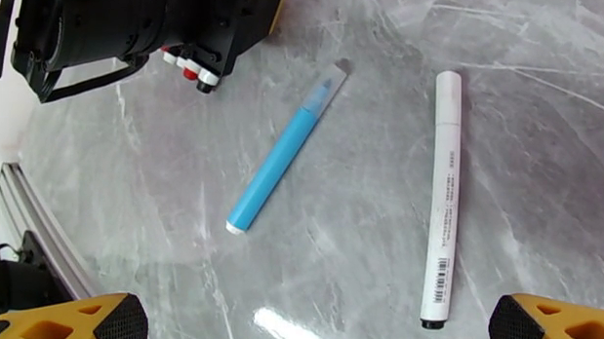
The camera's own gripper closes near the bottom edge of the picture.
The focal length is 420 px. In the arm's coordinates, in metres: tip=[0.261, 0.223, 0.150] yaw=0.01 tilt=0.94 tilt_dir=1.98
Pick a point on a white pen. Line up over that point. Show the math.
White pen: pixel (442, 240)
Spot straight below the gripper: (435, 290)
Gap right in the picture ~ 0.004 m
Gap up in the picture ~ 0.027 m
Picture right, in the arm's axes = (cos(yaw), sin(yaw)) = (cos(0.01), sin(0.01)) = (1.000, 0.010)
Picture up, in the arm's axes = (-sin(yaw), cos(yaw)) = (-0.010, 1.000)
Move = gap right * picture right + gap up * picture up = 0.004 * (1.000, 0.010) + 0.027 * (-0.010, 1.000) = (0.004, 0.027) m
Target = tip + move = (0.261, 0.223) + (0.004, 0.027) = (0.265, 0.250) m
Length of the move = sqrt(0.004**2 + 0.027**2) = 0.027 m
Lined up before moving (within 0.02 m)? 0.027 >= 0.02, so no
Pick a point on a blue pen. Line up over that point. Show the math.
Blue pen: pixel (299, 131)
Spot straight below the gripper: (435, 290)
Gap right in the picture ~ -0.084 m
Gap up in the picture ~ 0.104 m
Picture right, in the arm's axes = (cos(yaw), sin(yaw)) = (cos(0.01), sin(0.01)) = (1.000, 0.010)
Picture up, in the arm's axes = (-sin(yaw), cos(yaw)) = (-0.010, 1.000)
Move = gap right * picture right + gap up * picture up = -0.084 * (1.000, 0.010) + 0.104 * (-0.010, 1.000) = (-0.085, 0.103) m
Target = tip + move = (0.261, 0.223) + (-0.085, 0.103) = (0.176, 0.326) m
Length of the move = sqrt((-0.085)**2 + 0.103**2) = 0.134 m
Lined up before moving (within 0.02 m)? 0.134 >= 0.02, so no
